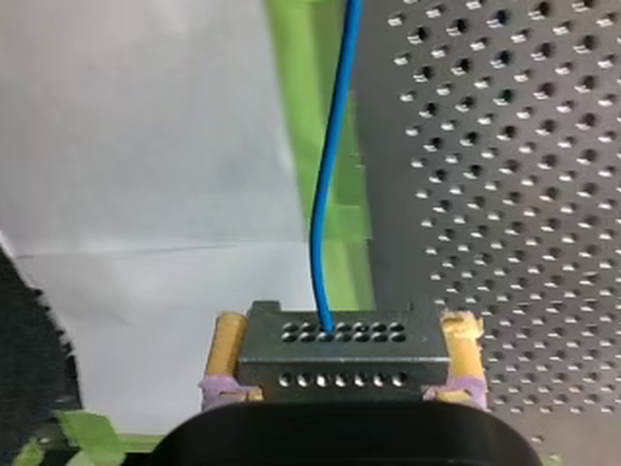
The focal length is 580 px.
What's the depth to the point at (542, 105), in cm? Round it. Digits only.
31
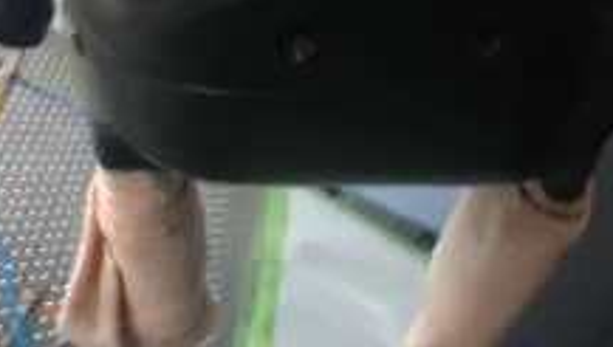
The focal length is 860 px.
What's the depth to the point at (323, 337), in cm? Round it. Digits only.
90
